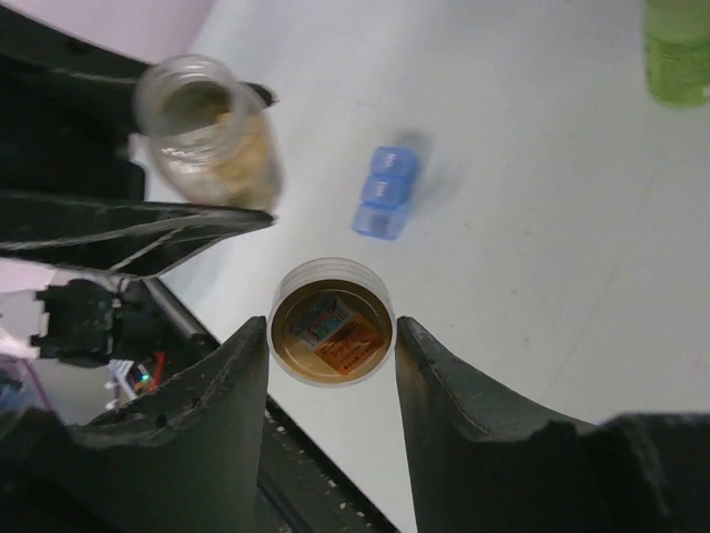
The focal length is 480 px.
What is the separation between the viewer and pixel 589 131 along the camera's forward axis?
38.2 centimetres

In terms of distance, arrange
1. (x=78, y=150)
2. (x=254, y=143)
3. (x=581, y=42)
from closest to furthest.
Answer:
(x=254, y=143)
(x=78, y=150)
(x=581, y=42)

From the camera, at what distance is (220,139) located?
6.47 inches

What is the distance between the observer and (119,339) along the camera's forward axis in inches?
20.75

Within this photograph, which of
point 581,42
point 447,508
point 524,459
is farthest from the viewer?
point 581,42

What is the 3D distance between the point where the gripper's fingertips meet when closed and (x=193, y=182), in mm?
82

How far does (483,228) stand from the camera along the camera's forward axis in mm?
409

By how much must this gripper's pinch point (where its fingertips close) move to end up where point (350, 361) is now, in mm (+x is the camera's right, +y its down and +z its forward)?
(5, 10, -9)

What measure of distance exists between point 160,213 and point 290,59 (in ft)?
1.529

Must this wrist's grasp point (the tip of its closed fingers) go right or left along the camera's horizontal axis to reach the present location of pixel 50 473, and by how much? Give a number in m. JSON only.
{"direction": "left", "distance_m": 0.018}

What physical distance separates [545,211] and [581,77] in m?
0.116

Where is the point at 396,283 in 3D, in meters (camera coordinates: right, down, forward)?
(0.038, 0.016, 0.440)

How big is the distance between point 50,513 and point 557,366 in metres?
0.365

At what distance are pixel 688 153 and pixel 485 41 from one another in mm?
204

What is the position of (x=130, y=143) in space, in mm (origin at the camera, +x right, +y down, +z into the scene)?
(-115, -63, 238)

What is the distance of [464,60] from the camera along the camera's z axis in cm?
45.8

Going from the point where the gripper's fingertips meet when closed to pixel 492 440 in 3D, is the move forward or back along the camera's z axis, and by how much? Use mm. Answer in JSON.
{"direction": "back", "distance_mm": 93}

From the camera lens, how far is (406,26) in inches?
19.91

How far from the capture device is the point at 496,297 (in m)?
0.389

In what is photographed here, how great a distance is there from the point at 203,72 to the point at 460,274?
0.973 feet

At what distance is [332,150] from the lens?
1.702 feet

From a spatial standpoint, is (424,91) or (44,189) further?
(424,91)

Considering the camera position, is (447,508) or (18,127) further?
(18,127)

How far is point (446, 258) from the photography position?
0.421 m

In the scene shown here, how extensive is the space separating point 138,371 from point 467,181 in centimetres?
47.1

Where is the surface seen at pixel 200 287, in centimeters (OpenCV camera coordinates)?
(-19.2, 2.5, 58.2)

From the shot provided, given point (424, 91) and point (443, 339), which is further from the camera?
point (424, 91)
